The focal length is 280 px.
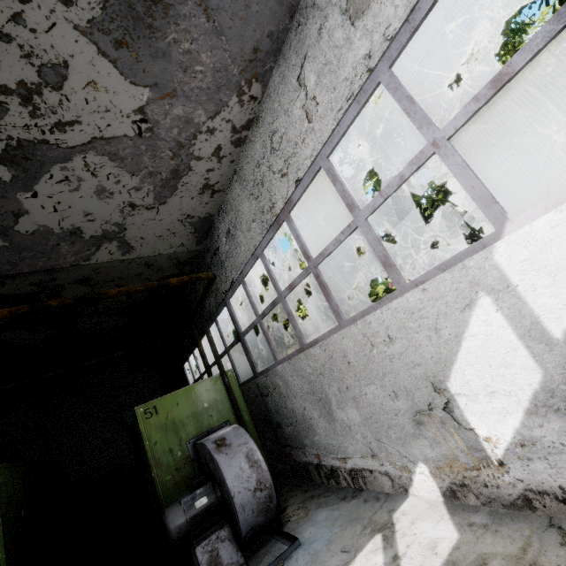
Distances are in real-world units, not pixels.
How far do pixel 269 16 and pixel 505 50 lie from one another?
5.64 m

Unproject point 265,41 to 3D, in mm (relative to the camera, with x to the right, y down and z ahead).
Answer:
(-265, -3723, 4355)

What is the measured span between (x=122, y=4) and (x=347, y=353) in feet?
18.1

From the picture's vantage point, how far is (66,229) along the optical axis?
235 inches

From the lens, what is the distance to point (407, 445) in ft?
13.5

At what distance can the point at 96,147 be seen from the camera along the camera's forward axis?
4.70m

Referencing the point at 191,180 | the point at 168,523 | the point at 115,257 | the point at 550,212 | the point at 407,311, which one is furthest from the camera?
the point at 115,257

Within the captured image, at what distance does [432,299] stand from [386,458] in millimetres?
2817

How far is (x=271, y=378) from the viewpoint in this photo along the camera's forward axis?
23.0 ft

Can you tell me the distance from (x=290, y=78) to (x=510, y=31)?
5.15 m

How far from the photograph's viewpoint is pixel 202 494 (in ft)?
14.6

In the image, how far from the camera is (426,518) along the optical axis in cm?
363

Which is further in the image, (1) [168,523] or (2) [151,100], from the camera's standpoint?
(2) [151,100]

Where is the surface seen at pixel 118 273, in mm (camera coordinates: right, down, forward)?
(-4769, -270, 8227)

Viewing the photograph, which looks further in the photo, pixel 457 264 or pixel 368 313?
pixel 368 313

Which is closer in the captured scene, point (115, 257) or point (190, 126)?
point (190, 126)

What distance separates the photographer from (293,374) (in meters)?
6.20

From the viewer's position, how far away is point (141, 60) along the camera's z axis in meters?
3.90

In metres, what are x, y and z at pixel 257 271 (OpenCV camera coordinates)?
(-1.26, -0.60, 14.16)

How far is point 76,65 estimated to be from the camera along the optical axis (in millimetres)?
3654

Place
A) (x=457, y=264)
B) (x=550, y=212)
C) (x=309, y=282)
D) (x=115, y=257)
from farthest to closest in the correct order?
1. (x=309, y=282)
2. (x=115, y=257)
3. (x=457, y=264)
4. (x=550, y=212)

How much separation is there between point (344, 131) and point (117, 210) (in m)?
4.95

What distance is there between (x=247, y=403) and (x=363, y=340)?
554 centimetres
